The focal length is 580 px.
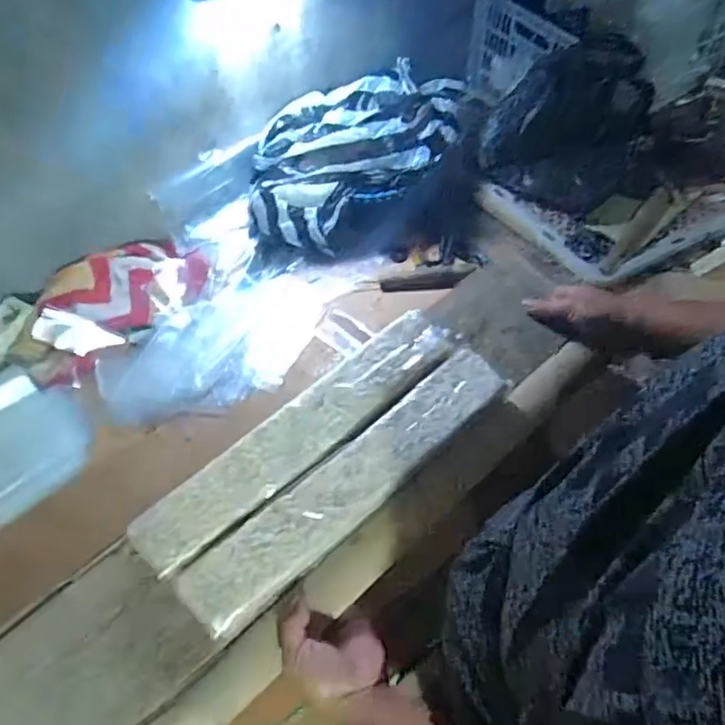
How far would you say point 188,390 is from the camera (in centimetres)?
77.5

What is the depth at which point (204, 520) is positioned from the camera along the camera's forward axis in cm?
54.7

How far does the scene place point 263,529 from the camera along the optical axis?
538 mm

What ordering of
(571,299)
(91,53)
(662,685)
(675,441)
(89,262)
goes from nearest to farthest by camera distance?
(662,685) → (675,441) → (571,299) → (91,53) → (89,262)

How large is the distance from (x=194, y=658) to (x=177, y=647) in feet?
0.06

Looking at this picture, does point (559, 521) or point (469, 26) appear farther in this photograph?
point (469, 26)

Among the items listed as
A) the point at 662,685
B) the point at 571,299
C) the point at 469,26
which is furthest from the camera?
the point at 469,26

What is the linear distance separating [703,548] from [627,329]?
1.399 feet

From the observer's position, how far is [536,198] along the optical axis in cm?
92.0

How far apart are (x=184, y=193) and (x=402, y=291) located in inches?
15.08

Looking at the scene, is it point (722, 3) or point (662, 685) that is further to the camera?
point (722, 3)

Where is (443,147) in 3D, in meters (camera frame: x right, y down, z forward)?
(0.122, -0.323, 0.874)

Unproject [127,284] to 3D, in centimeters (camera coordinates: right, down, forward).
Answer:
(-35.5, -11.8, 87.8)

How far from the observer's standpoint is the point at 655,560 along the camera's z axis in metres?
0.27

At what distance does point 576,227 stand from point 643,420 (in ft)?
1.95

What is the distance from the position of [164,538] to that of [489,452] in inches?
13.03

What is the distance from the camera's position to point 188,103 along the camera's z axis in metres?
0.89

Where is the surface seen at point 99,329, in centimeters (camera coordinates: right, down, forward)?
(-37.9, -4.8, 83.8)

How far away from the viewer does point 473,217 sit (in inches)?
37.27

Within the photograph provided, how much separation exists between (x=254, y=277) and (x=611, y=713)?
77.4cm

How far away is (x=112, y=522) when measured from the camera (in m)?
0.72

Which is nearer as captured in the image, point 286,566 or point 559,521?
point 559,521

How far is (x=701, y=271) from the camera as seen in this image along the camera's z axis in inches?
32.36
